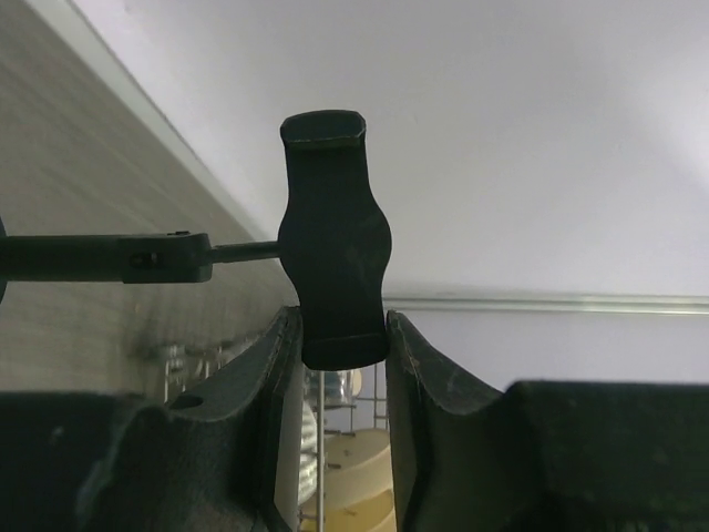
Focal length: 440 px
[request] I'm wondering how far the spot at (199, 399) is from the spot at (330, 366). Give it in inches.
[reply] 2.3 inches
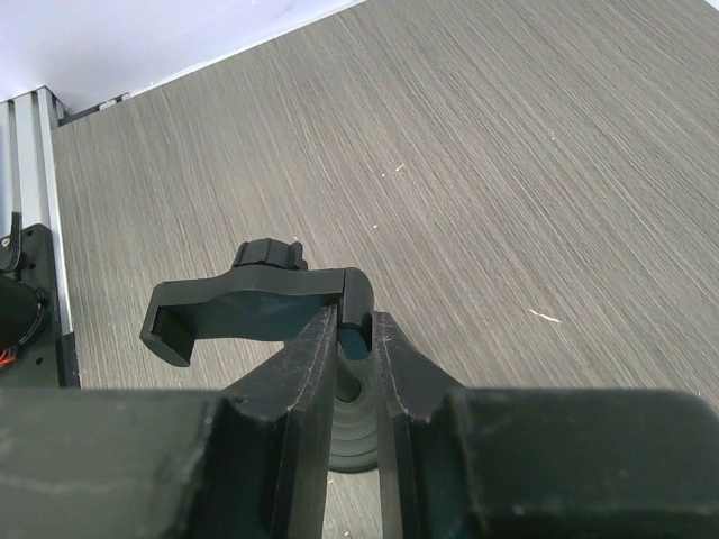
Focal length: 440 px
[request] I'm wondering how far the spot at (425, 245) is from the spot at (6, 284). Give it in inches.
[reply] 13.7 inches
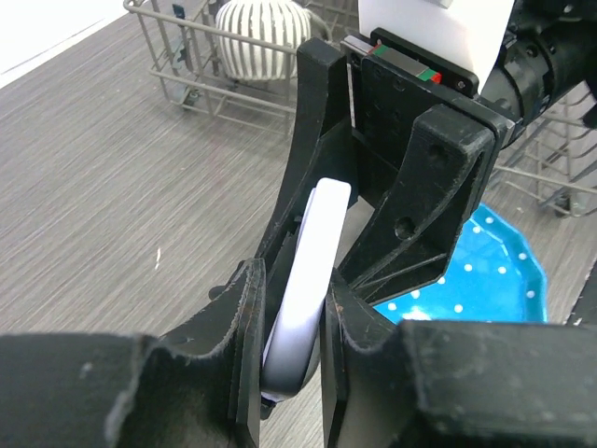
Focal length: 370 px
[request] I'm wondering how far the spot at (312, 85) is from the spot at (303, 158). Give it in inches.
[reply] 1.3 inches
